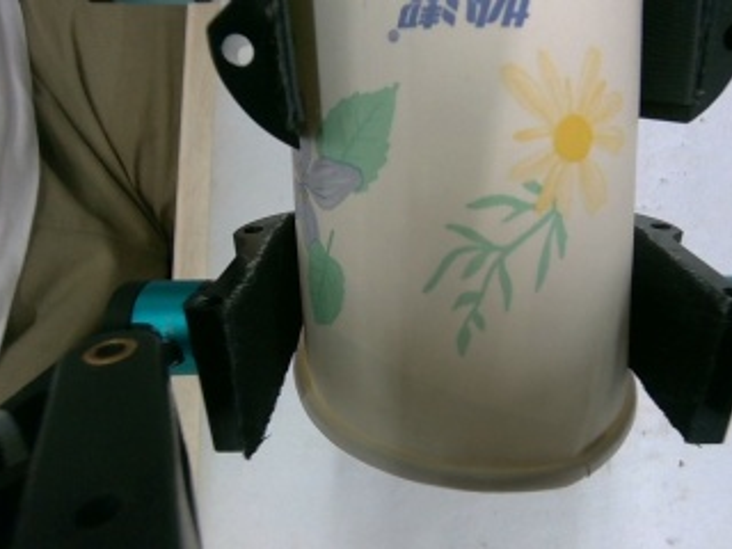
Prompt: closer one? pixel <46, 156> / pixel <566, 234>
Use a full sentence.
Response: Between pixel <566, 234> and pixel <46, 156>, the nearer to the camera turns out to be pixel <566, 234>.

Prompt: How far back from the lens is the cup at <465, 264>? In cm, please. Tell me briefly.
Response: The depth of the cup at <465, 264> is 6.0 centimetres.

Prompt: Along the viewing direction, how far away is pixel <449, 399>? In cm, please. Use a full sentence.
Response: The distance from the camera to pixel <449, 399> comes out to 6.5 centimetres.

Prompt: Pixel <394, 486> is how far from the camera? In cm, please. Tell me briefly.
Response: The distance between the lens and pixel <394, 486> is 19.5 centimetres.

